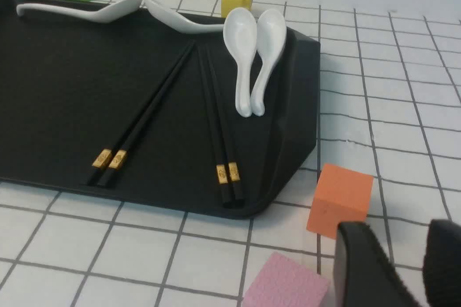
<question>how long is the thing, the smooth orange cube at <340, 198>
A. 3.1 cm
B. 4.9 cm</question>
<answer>B. 4.9 cm</answer>
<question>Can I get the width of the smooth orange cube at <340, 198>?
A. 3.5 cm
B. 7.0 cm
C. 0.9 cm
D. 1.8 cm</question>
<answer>A. 3.5 cm</answer>
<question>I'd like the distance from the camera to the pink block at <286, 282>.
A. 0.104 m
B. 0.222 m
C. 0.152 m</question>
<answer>B. 0.222 m</answer>
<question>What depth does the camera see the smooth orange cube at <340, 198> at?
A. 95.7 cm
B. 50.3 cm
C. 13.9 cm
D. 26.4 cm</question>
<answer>D. 26.4 cm</answer>
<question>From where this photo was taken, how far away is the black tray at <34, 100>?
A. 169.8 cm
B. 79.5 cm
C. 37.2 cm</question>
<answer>C. 37.2 cm</answer>
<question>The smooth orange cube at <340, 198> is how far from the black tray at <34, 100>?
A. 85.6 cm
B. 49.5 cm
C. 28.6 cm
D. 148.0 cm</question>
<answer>C. 28.6 cm</answer>
